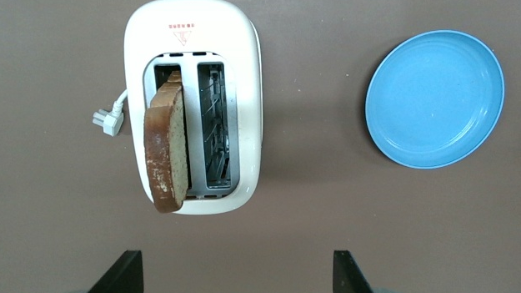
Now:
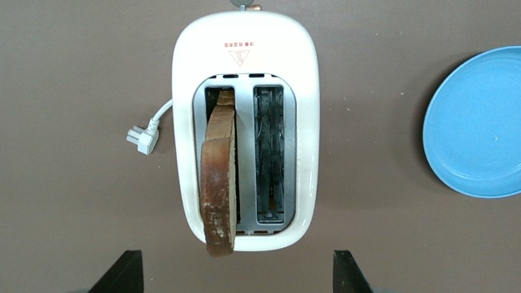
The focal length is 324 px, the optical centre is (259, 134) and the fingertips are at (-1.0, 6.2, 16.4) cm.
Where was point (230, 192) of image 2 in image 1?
[173, 153]
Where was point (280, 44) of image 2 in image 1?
[218, 25]
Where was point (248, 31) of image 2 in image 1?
[190, 14]
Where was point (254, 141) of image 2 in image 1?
[201, 114]
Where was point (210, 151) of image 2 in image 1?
[152, 116]
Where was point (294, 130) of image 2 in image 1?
[235, 102]
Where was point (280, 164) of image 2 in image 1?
[226, 136]
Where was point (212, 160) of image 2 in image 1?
[154, 123]
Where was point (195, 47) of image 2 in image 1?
[143, 29]
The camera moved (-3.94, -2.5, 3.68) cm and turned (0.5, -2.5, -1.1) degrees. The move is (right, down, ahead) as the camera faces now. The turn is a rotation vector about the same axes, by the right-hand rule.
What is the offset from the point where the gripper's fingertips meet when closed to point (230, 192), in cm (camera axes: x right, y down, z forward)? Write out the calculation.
Match in image 1: (173, 153)
Lens distortion: small
With the camera's turn undone = (173, 153) rotated by (-0.5, 2.5, 1.1) degrees = (188, 154)
Shift in x = 188 - 230 = -42 px
Pixels from centre = 188 - 259 = -71 px
Depth = (focal length * move right - pixels from centre * move ahead) / shift = (324 * (-3.94) - (-71) * 3.68) / (-42) = (-1276.56 - (-261.28)) / (-42) = -1015.28 / (-42) = 24.2 cm
Right of the camera = (x - centre x) * depth / focal length = (230 - 259) * 24.2 / 324 = -2.2 cm
Down from the camera = (y - centre y) * depth / focal length = (192 - 134) * 24.2 / 324 = 4.3 cm
Offset = (right, down, depth) - fingertips = (-2.2, 4.3, 24.2) - (-1.0, 6.2, 16.4) = (-1.2, -1.9, 7.8) cm
Would closing now pinch that exact spot? no
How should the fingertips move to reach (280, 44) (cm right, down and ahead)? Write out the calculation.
Match in image 1: (218, 25)
Lens distortion: small
With the camera's turn undone = (218, 25) rotated by (-0.5, 2.5, 1.1) degrees = (234, 28)
Shift in x = 234 - 280 = -46 px
Pixels from centre = 234 - 259 = -25 px
Depth = (focal length * move right - pixels from centre * move ahead) / shift = (324 * (-3.94) - (-25) * 3.68) / (-46) = (-1276.56 - (-92)) / (-46) = -1184.56 / (-46) = 25.8 cm
Right of the camera = (x - centre x) * depth / focal length = (280 - 259) * 25.8 / 324 = 1.7 cm
Down from the camera = (y - centre y) * depth / focal length = (44 - 134) * 25.8 / 324 = -7.2 cm
Offset = (right, down, depth) - fingertips = (1.7, -7.2, 25.8) - (-1.0, 6.2, 16.4) = (2.7, -13.4, 9.4) cm
Would closing now pinch that exact spot? no
